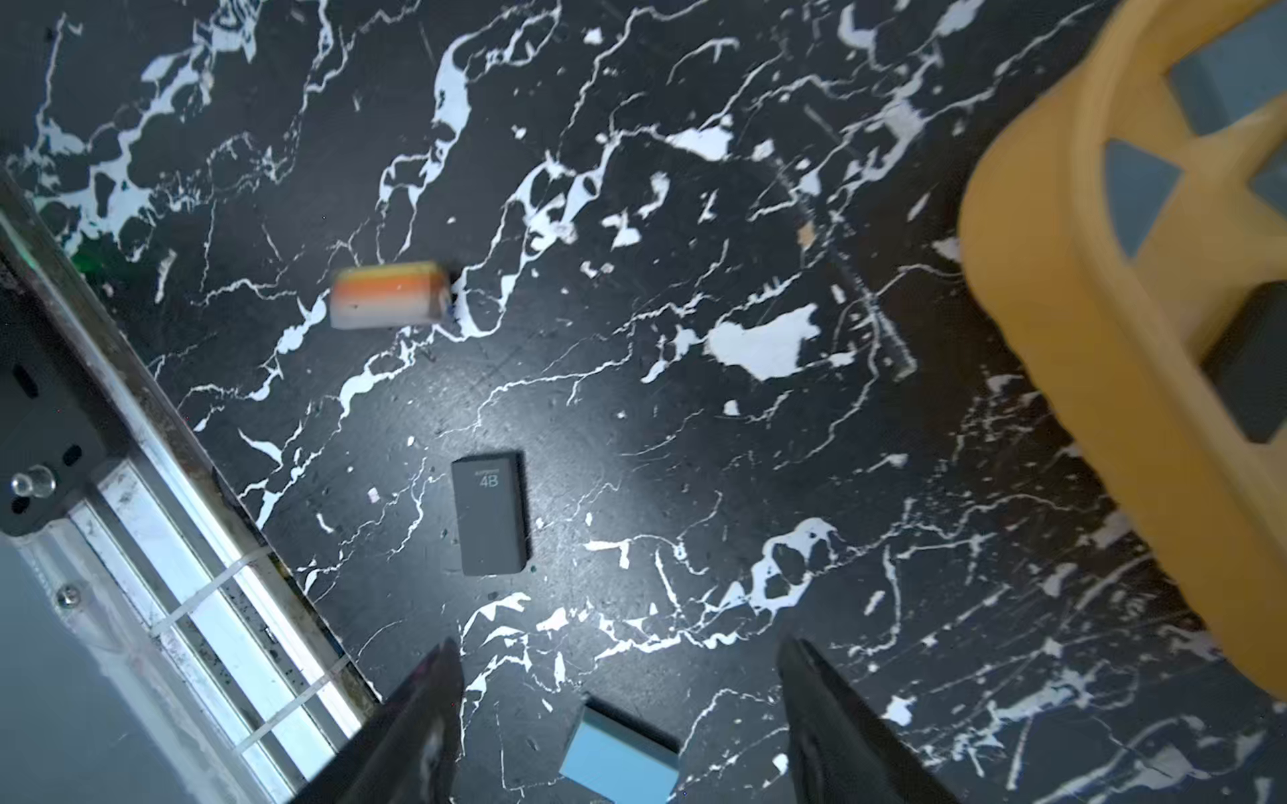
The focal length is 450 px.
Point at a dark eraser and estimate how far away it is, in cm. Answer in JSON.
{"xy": [484, 476], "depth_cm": 17.7}
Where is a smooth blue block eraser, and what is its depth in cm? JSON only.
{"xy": [614, 760], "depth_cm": 18.1}
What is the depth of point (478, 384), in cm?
18.4
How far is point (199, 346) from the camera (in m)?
0.193
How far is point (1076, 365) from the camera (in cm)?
12.7
